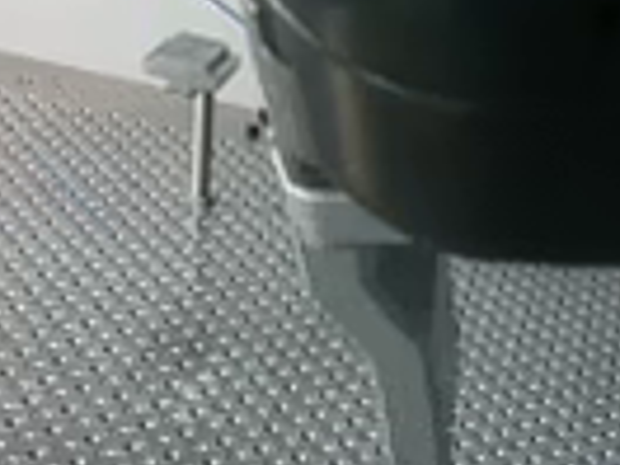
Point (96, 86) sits 1124 millimeters from the camera.
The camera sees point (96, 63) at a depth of 1651 millimeters.
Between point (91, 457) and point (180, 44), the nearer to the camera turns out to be point (91, 457).
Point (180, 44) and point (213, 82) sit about 36 millimeters from each other.
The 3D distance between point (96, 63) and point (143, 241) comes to 754 millimeters.
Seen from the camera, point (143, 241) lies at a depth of 930 millimeters.
